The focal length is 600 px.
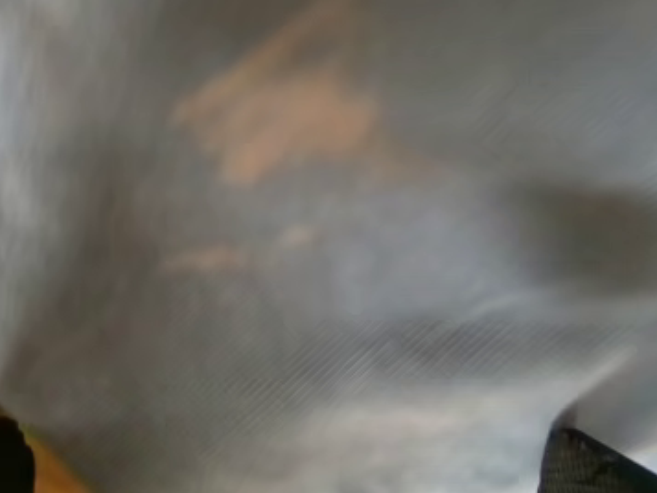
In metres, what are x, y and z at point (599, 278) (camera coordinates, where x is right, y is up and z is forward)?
(0.035, -0.004, 0.081)

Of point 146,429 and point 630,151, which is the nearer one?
point 630,151

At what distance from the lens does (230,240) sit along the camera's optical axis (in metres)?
0.083

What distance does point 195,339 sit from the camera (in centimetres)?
9.5

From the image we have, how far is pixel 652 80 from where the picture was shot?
0.066 m

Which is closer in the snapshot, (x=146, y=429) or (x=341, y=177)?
(x=341, y=177)

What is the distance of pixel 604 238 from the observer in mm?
78

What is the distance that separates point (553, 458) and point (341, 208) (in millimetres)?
53

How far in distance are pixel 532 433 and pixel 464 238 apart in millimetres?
40

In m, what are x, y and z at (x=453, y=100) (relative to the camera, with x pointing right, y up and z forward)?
(0.014, 0.017, 0.069)

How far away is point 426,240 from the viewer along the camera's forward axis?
3.15 inches

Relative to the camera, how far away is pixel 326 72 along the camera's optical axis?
0.068 metres

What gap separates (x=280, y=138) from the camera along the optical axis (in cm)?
7.3

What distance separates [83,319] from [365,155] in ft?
0.176

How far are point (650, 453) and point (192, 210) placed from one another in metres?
0.082

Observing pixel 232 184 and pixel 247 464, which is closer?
pixel 232 184

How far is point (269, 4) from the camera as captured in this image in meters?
0.064

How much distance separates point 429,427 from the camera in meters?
0.101

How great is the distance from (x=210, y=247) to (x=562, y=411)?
6.0 cm

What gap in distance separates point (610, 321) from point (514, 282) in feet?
0.049

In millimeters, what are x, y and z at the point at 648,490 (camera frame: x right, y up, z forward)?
(38, -29, 74)
